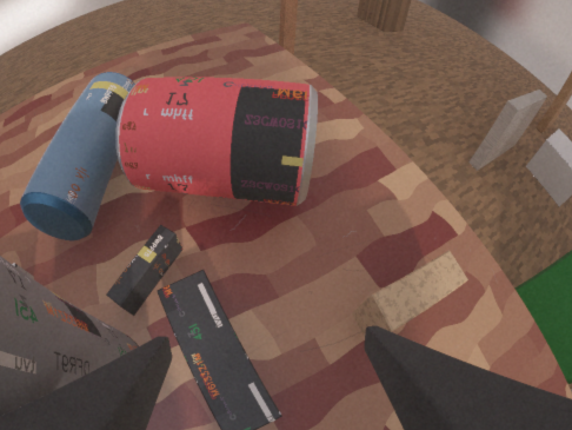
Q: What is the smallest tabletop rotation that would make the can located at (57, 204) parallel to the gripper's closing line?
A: approximately 87 deg
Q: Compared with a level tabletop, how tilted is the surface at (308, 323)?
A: approximately 0 deg
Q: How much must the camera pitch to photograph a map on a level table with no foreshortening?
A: approximately 33 deg
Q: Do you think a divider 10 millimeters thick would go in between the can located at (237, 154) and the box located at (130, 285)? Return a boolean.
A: true
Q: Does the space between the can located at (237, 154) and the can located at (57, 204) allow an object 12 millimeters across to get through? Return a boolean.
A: true
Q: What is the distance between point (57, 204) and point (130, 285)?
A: approximately 64 millimeters
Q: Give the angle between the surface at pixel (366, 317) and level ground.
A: approximately 90 deg
